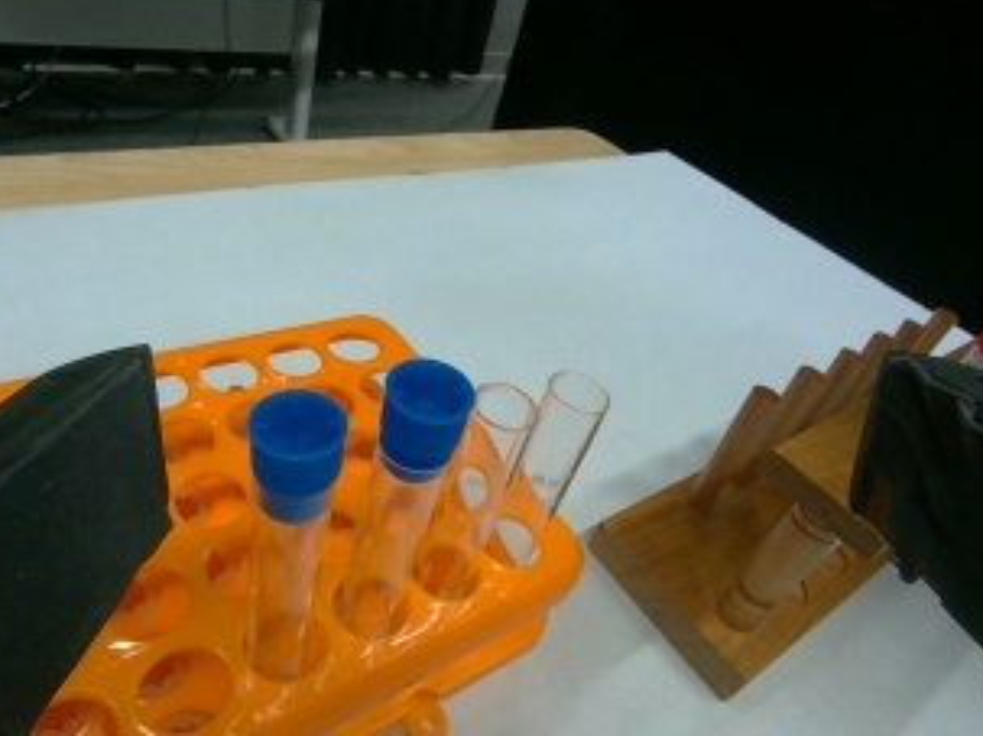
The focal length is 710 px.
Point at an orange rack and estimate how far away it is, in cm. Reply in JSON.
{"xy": [160, 679], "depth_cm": 14.9}
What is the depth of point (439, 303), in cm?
36.8
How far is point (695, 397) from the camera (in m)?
0.356
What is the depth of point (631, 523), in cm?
25.6
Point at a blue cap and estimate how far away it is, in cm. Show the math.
Pixel: (300, 423)
Edge pixels: (296, 390), (296, 520)
Size in the image = 520 - 390 = 130 px
True size ~ 2.2 cm
Distance from the camera = focal length * true size / size in the image = 710 * 2.2 / 130 = 12.0 cm
